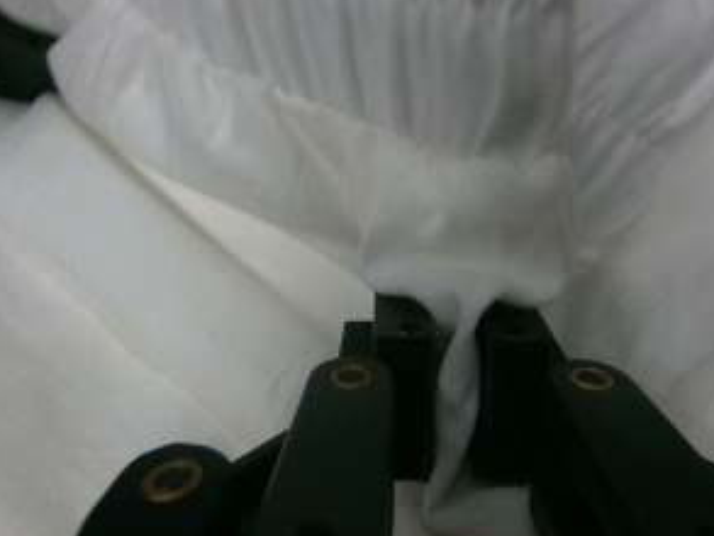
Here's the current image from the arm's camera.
Of the two, the point at (x=676, y=330) and the point at (x=344, y=471), which one is farther back?
=> the point at (x=676, y=330)
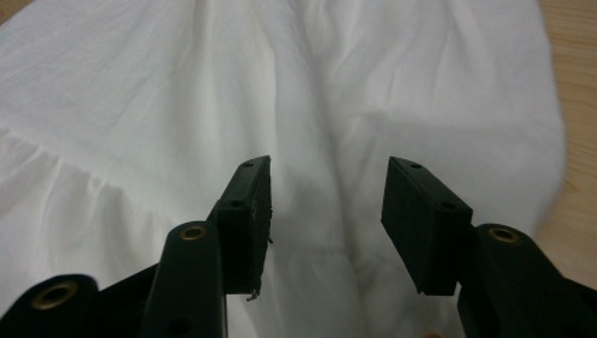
Of the two, the point at (x=144, y=28) and the white cloth @ (x=331, y=141), which one is farther back?
=> the point at (x=144, y=28)
